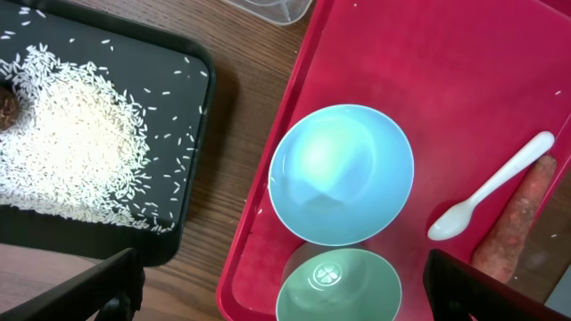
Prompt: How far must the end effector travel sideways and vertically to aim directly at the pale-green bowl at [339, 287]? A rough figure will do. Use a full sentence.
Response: In the plane normal to the approach direction, the tool must move to align with the pale-green bowl at [339, 287] by 59 mm to the right and 192 mm down.

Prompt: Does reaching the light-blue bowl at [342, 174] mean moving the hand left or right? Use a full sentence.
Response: In the photo, the light-blue bowl at [342, 174] is found to the right of the gripper.

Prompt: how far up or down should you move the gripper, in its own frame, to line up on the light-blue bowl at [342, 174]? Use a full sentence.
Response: In gripper coordinates, the vertical correction needed to align with the light-blue bowl at [342, 174] is 61 mm down.

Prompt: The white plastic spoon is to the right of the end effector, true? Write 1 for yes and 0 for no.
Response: 1

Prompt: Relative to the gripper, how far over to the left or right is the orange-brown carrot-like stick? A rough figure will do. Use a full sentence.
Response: The side-to-side move that centers the gripper on the orange-brown carrot-like stick is 240 mm to the right.

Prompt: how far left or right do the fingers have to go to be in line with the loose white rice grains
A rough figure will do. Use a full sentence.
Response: To be in line with the loose white rice grains, the fingertips should slide 174 mm to the left.

